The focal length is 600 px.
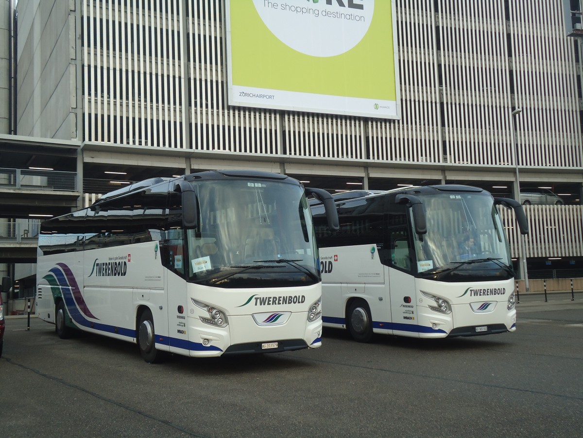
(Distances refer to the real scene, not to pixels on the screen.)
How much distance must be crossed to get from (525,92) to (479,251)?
4102cm

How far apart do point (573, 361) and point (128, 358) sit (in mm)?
8240

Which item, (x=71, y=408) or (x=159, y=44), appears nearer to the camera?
(x=71, y=408)

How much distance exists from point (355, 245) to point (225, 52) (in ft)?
100

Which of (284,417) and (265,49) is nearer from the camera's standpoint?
(284,417)

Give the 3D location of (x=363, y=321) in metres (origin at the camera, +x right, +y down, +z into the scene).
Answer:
(1.66, 2.37, 13.93)

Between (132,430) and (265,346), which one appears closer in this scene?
(132,430)

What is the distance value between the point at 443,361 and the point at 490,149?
131ft

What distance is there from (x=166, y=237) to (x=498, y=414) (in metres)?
6.03

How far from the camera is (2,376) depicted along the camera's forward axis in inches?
394

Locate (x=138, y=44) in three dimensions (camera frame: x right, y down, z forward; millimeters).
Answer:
(-10057, -11464, 39688)

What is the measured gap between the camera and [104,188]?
4291 centimetres

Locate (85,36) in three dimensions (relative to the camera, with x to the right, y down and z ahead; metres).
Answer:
(-13.05, -11.54, 38.16)

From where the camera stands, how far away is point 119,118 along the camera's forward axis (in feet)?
126

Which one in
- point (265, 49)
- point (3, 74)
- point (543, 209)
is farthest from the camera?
point (3, 74)

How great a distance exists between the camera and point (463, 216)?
12547 mm

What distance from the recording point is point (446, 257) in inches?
479

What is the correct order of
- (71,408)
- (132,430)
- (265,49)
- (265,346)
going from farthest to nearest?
(265,49)
(265,346)
(71,408)
(132,430)

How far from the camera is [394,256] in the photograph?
12898mm

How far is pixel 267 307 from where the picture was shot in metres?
9.73

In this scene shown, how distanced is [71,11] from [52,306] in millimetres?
27307

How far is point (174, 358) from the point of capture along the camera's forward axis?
1157 cm

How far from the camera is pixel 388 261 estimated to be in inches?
515
